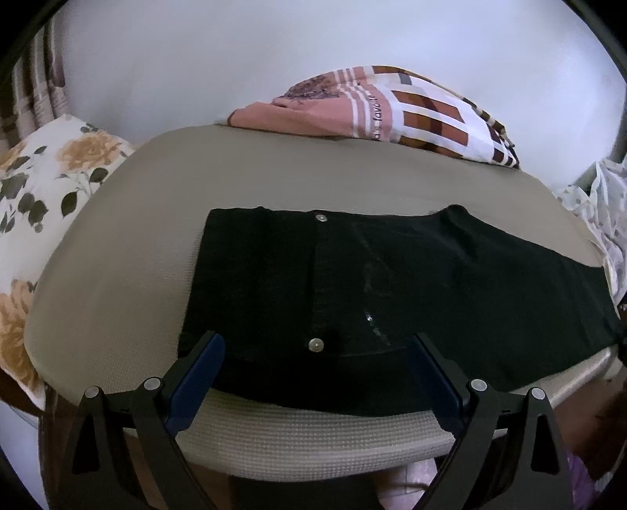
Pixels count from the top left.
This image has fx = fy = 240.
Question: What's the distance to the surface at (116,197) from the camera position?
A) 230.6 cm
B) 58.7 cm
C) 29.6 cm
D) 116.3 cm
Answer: C) 29.6 cm

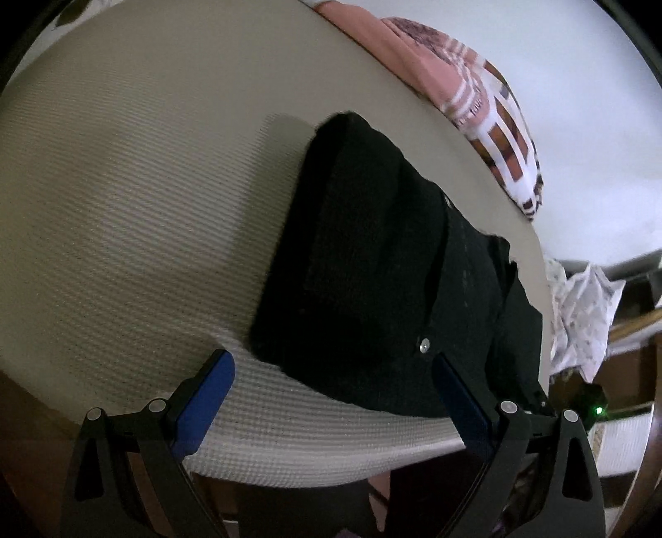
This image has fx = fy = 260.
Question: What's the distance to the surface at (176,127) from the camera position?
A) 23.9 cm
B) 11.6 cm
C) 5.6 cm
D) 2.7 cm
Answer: B) 11.6 cm

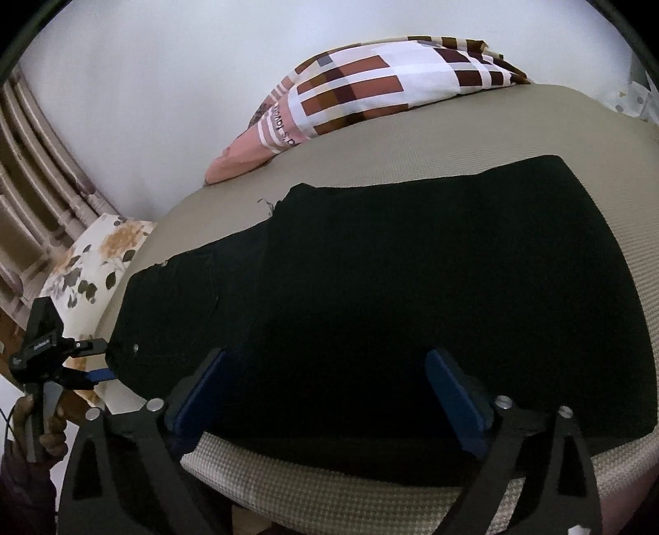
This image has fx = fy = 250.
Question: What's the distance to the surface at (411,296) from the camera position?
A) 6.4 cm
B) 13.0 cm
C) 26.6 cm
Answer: B) 13.0 cm

